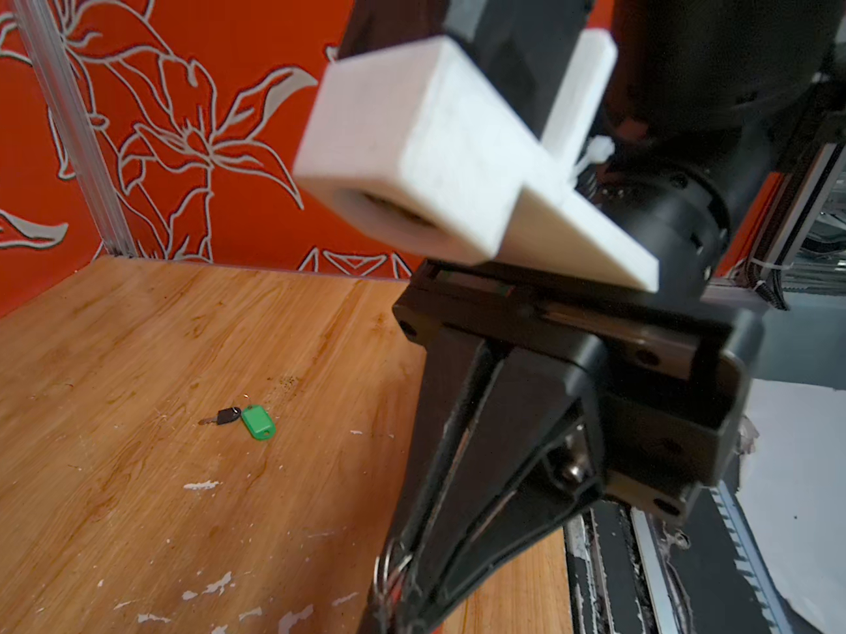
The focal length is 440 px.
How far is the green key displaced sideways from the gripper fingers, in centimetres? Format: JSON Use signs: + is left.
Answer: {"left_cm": 12.4}
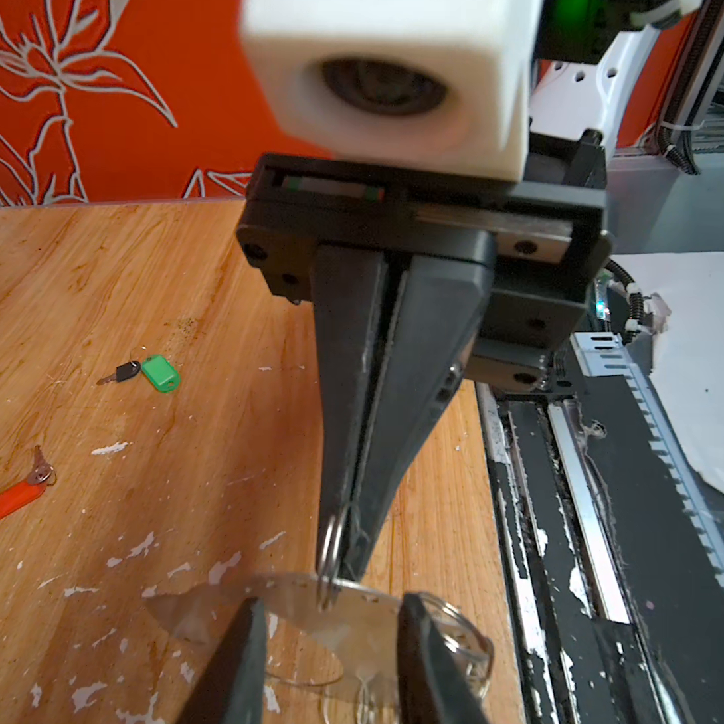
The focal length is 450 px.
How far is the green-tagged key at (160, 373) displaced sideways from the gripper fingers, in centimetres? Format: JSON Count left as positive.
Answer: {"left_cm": 15.0}
